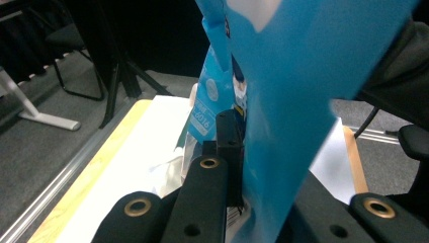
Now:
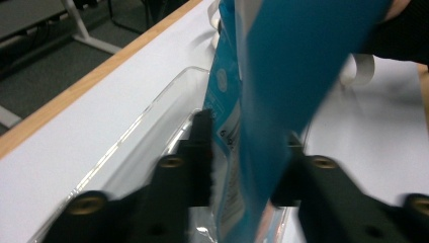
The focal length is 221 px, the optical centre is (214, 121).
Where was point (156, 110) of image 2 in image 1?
out of view
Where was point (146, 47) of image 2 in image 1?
[89, 196]
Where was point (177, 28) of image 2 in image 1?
[121, 159]
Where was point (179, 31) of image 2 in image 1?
[124, 164]
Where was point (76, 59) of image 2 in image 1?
[26, 141]
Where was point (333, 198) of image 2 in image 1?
on the gripper
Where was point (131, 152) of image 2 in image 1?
out of view
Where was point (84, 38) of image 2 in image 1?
[33, 116]
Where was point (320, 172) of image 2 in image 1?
on the gripper
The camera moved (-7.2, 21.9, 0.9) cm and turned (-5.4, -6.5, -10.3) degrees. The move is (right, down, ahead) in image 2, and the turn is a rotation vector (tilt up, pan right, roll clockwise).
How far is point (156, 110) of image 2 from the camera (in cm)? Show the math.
Match in image 1: out of view, so can't triangulate
Estimated depth ≈ 33.7 cm
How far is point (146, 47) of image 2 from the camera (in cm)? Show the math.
Match in image 1: (89, 196)
Lens distortion: small
Without the rotation = (89, 196) rotated by (5.4, 6.5, 10.3) degrees = (114, 151)
Disparity in y = 151 - 47 = 104 px
Pixels from centre = 151 - 121 = 30 px
Depth = (focal length · move down - pixels from centre · move ahead) / disparity = (221 · 21.9 - 30 · 0.9) / 104 = (4839.9 - 27) / 104 = 4812.9 / 104 = 46.3 cm
